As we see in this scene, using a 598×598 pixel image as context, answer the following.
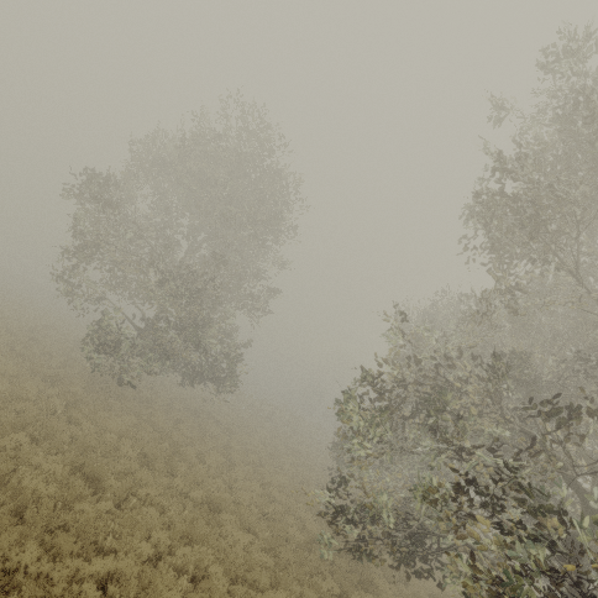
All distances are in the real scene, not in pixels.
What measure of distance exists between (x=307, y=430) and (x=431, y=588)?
2748 cm

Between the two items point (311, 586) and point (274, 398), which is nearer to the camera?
point (311, 586)

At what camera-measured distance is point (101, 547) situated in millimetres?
7634

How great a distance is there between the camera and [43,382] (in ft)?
51.3

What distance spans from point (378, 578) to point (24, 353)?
16.9 m

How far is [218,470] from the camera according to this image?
50.9 feet

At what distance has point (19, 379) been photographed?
14.6 meters

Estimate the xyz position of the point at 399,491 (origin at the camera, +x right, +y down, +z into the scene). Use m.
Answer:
(4.62, 9.00, 18.29)

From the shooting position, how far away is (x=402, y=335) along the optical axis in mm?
10544

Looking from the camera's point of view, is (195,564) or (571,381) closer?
(195,564)

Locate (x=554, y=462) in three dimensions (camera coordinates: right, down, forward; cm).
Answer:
(426, 278, 675)

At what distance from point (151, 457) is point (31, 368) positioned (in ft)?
24.6

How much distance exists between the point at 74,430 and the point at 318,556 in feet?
28.1

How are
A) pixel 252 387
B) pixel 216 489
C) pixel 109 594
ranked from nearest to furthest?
pixel 109 594 < pixel 216 489 < pixel 252 387

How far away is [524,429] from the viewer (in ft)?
31.6

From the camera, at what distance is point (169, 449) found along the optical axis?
15044 millimetres

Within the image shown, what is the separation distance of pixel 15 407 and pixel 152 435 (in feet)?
18.4

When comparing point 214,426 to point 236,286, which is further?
point 236,286

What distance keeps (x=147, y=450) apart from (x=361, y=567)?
8081mm

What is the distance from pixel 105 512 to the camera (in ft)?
28.8

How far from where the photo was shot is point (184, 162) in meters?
20.9

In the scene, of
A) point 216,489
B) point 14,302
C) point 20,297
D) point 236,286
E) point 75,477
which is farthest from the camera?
point 20,297
